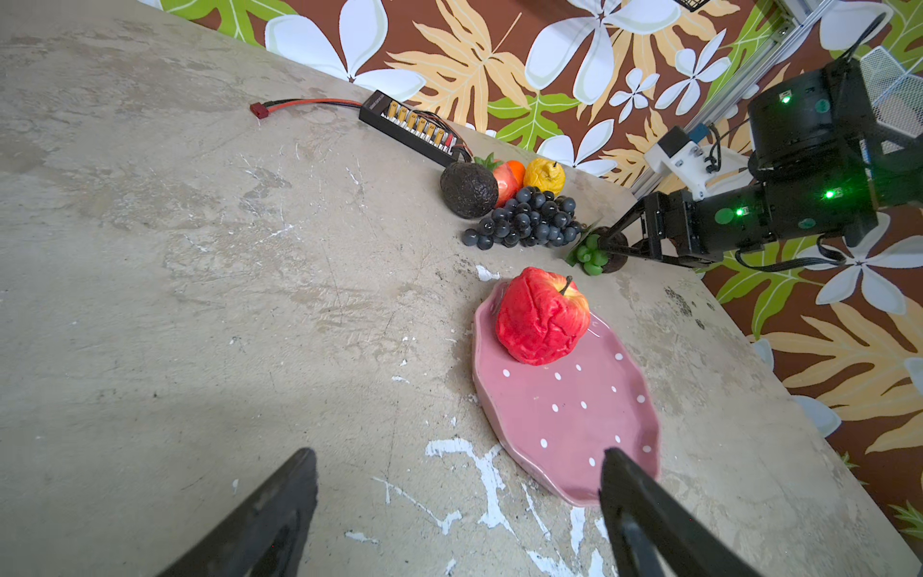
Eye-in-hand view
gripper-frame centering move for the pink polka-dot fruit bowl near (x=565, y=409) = right by 9.1 centimetres, down by 12.5 centimetres
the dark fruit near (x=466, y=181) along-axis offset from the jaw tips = 30.2 centimetres
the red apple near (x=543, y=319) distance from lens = 24.4 centimetres
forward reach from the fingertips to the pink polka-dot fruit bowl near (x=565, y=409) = 13.9 centimetres
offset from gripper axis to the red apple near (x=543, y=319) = right by 6.3 centimetres, down by 4.3 centimetres
